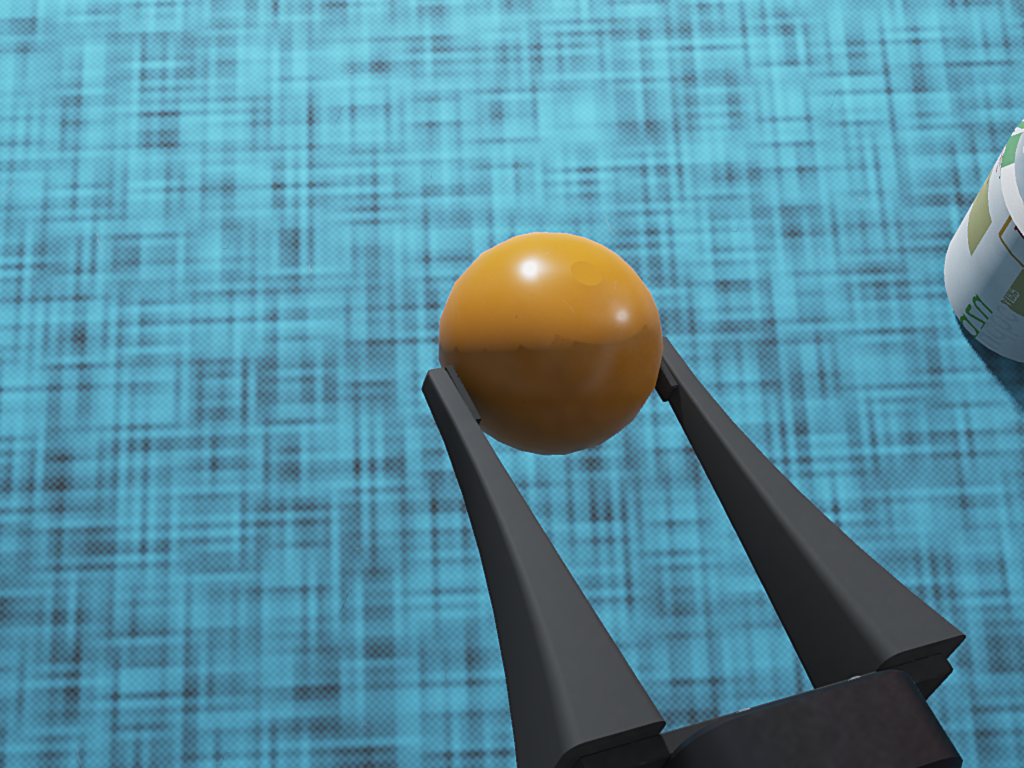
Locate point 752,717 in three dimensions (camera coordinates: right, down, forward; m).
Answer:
(0.055, 0.076, 0.415)

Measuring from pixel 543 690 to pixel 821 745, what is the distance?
6.5 cm

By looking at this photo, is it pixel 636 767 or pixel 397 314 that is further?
pixel 397 314

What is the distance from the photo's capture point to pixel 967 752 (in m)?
0.630

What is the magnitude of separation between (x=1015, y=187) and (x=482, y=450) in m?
0.235

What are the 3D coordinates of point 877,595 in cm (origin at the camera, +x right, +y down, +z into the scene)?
(9.4, 5.4, 46.8)

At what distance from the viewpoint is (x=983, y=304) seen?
65.4 cm

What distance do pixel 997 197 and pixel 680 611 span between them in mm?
179

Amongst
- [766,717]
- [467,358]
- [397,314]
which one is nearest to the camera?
[766,717]

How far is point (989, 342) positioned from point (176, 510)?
11.89 inches

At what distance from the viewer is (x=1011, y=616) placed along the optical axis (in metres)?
0.646

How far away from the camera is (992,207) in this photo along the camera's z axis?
0.618 m

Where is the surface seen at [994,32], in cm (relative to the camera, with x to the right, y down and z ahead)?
(19.2, -14.0, 72.7)

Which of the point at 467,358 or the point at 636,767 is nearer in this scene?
the point at 636,767

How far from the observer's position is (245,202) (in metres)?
0.698

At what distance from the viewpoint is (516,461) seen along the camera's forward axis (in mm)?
664

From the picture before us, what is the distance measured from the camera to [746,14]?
72.9cm

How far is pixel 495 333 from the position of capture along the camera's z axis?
0.477m

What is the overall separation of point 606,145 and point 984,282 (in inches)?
6.12

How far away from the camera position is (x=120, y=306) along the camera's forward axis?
68.3 centimetres

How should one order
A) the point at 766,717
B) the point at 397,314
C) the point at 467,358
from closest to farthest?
1. the point at 766,717
2. the point at 467,358
3. the point at 397,314

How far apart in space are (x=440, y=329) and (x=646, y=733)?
0.437 ft
